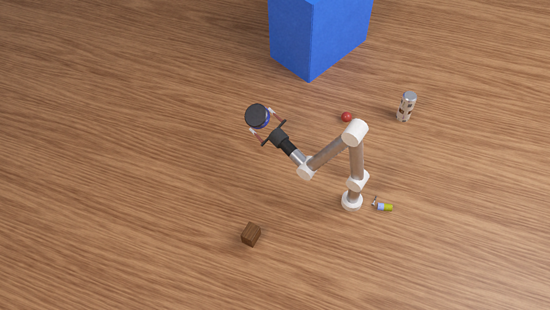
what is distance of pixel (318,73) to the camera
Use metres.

1.80 meters.

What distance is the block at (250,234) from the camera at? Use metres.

1.34 meters.

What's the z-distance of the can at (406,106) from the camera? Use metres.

1.58 meters.

